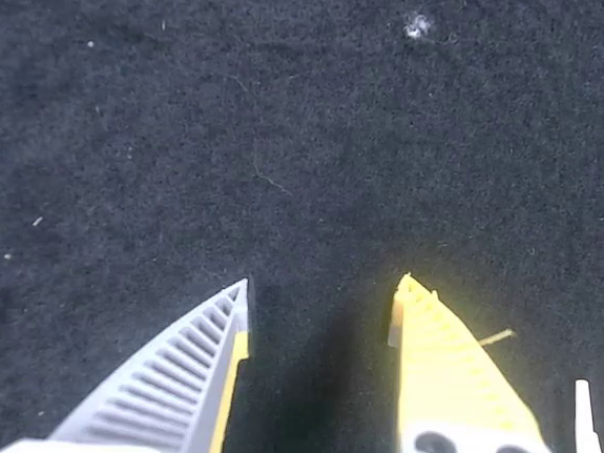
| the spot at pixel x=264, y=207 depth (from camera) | 5.7 inches |
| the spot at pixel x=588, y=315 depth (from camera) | 7.1 inches |
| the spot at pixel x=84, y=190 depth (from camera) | 5.1 inches |
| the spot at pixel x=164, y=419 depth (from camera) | 3.2 inches |
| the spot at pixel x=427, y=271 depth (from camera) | 6.3 inches |
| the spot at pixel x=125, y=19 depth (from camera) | 5.2 inches |
